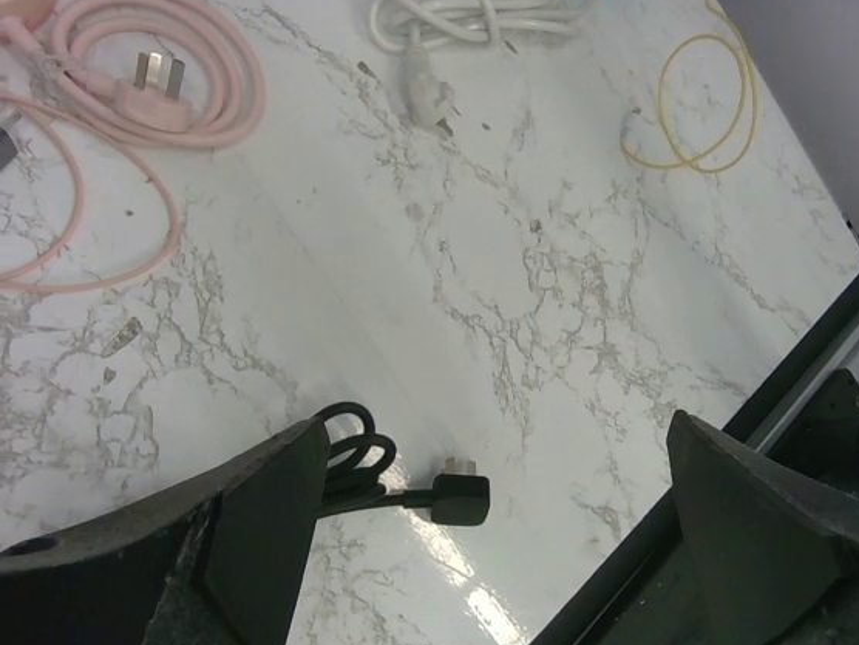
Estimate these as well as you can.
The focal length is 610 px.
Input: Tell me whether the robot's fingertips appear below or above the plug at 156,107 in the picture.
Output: below
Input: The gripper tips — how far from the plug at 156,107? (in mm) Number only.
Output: 297
